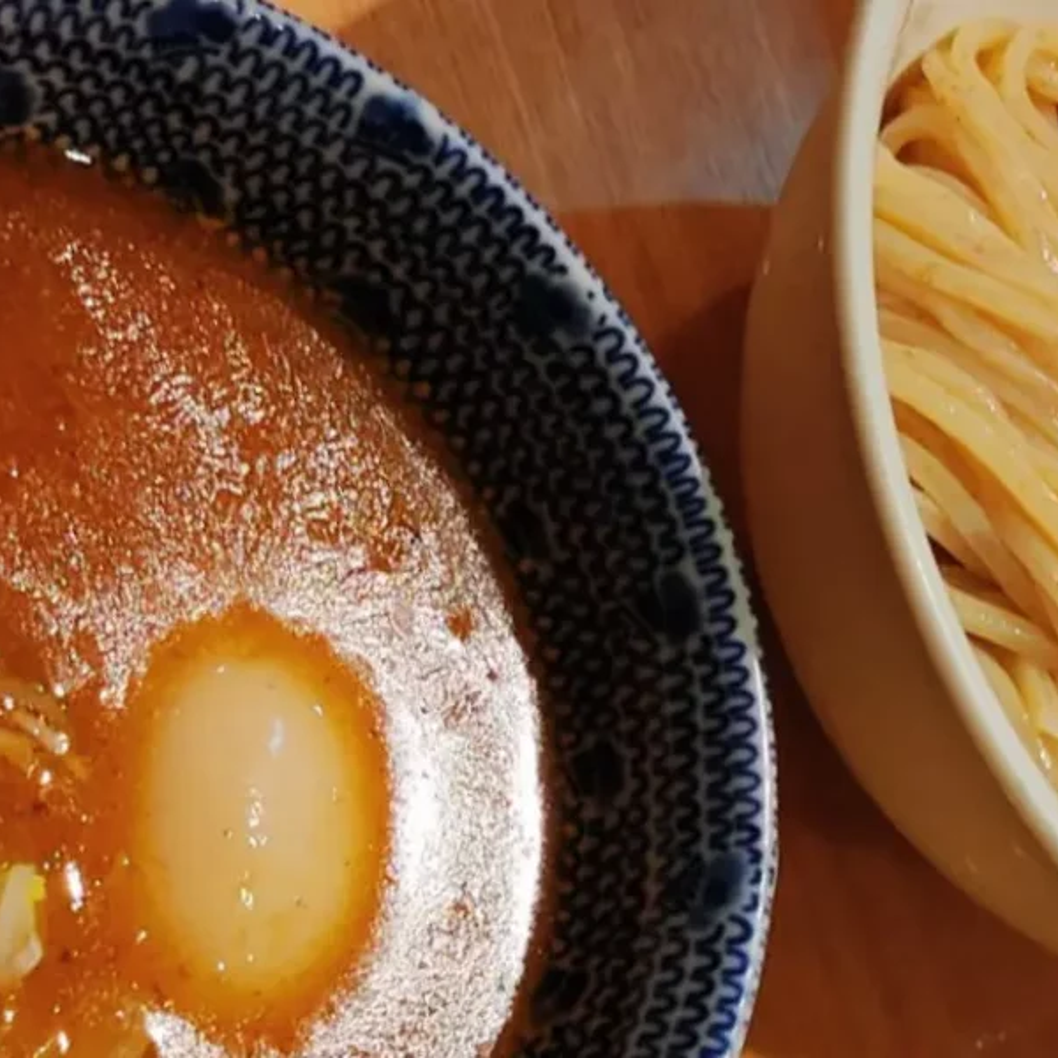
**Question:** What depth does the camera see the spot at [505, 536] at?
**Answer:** approximately 39.9cm

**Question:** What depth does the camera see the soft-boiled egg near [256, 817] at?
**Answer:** approximately 38.5cm

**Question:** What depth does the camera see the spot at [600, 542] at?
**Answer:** approximately 39.1cm

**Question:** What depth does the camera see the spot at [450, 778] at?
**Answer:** approximately 39.3cm

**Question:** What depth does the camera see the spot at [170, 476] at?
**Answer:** approximately 38.6cm

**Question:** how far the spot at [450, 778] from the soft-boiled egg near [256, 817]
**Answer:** approximately 2.5cm

